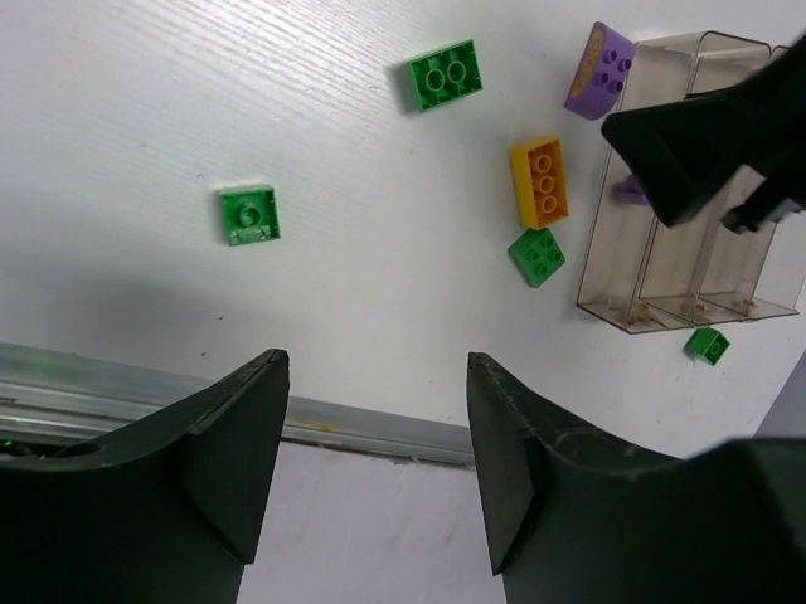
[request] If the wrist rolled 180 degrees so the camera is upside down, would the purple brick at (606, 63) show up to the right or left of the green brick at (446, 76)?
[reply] Left.
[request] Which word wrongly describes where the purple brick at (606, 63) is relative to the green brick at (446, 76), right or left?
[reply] Left.
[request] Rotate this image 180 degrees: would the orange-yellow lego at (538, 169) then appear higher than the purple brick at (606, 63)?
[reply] Yes.
